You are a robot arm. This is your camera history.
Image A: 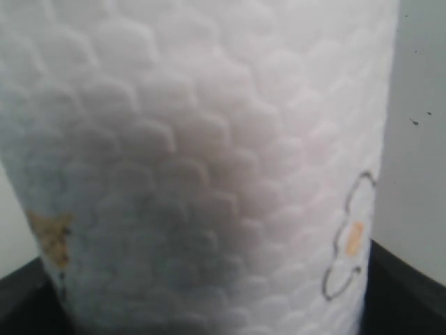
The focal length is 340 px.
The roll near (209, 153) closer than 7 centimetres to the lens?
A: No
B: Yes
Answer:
B
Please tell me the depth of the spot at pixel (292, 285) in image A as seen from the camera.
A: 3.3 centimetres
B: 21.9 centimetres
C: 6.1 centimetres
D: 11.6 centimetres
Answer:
C
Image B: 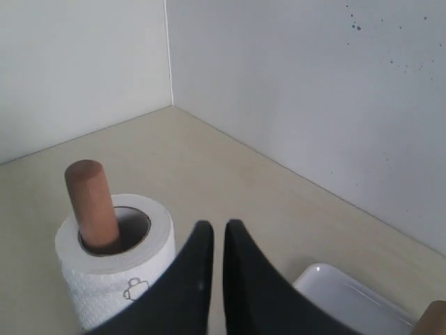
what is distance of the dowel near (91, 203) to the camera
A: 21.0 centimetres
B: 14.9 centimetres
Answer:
A
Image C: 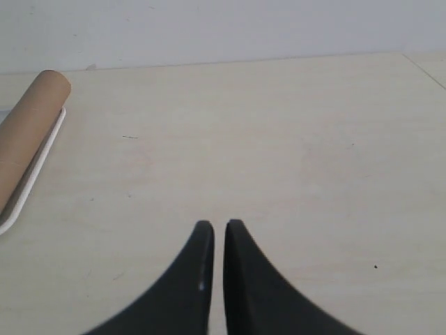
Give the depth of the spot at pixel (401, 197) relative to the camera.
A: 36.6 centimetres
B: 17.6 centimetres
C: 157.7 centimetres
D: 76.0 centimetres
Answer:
A
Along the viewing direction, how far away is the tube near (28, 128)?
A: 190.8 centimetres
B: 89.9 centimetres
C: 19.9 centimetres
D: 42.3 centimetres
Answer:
D
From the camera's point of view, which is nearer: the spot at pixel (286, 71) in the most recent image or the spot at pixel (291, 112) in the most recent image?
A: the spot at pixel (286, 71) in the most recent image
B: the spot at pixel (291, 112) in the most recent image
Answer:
B
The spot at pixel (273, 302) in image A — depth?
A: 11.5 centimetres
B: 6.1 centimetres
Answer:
B
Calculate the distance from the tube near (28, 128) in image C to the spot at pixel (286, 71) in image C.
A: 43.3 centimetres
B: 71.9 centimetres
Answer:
A
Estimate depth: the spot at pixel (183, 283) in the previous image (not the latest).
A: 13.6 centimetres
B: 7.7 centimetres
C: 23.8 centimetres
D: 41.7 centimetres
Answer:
B
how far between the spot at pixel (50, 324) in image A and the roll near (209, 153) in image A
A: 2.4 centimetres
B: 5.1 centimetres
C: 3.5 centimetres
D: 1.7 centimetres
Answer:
B
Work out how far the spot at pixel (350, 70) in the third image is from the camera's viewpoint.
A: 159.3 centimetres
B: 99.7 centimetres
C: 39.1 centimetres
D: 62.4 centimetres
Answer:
D
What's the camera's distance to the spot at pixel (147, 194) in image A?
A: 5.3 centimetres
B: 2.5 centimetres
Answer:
A
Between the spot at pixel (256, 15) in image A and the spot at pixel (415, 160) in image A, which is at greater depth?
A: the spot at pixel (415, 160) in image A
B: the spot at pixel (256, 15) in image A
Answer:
A
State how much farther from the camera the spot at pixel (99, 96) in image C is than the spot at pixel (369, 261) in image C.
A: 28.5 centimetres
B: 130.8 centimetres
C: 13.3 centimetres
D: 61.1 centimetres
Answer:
A
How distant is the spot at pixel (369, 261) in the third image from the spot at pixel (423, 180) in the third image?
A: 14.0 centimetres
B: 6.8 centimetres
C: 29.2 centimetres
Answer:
A
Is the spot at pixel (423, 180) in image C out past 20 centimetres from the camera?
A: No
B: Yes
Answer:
B
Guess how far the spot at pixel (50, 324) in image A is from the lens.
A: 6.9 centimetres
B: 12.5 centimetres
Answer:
A
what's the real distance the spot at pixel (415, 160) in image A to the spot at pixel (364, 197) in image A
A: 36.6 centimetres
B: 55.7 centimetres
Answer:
B
